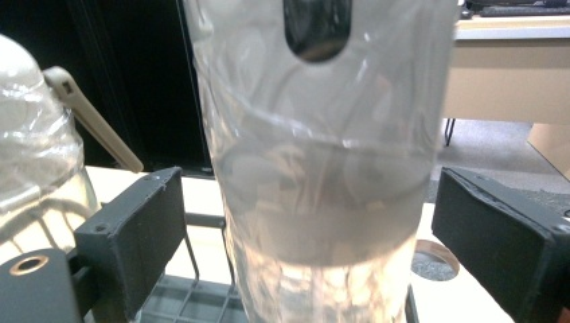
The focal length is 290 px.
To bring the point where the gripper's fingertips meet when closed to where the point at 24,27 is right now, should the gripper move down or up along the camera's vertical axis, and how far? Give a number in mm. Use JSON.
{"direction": "up", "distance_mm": 474}

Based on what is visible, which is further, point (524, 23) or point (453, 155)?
point (453, 155)

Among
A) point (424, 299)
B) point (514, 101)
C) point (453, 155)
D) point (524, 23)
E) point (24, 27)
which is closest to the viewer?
point (424, 299)

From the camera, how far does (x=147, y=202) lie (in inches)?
2.85

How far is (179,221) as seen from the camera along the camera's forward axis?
0.295 feet

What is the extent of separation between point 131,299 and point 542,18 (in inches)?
66.82

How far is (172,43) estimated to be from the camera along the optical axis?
114.8 cm

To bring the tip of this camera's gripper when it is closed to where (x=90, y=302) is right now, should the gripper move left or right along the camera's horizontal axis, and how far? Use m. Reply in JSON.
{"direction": "left", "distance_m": 0.050}

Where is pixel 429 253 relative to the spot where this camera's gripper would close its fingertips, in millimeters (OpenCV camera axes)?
(127, 80, 159)

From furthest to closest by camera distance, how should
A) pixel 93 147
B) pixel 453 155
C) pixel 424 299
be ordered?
1. pixel 453 155
2. pixel 93 147
3. pixel 424 299

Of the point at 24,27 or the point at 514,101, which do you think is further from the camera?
the point at 514,101

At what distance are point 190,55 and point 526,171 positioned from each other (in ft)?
5.740

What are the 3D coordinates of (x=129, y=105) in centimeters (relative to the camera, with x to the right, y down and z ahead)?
(-70.4, -25.3, 132.4)

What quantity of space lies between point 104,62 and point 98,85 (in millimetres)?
125

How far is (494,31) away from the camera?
3.667 feet

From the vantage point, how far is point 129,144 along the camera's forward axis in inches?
53.25

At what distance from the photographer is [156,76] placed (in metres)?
1.234

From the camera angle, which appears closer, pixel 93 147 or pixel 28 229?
pixel 28 229

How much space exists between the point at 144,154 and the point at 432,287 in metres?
1.443

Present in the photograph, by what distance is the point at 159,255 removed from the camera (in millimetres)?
78

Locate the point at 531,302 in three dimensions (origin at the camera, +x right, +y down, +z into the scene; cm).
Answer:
(5.3, 3.0, 6.3)

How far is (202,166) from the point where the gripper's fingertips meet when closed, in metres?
1.401

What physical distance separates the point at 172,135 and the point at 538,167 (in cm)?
189.6

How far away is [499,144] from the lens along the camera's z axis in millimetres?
1791

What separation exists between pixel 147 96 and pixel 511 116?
161.8 cm

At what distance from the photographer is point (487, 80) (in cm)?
122.7

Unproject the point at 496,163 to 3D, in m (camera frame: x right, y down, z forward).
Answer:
(1.173, 0.013, 1.602)
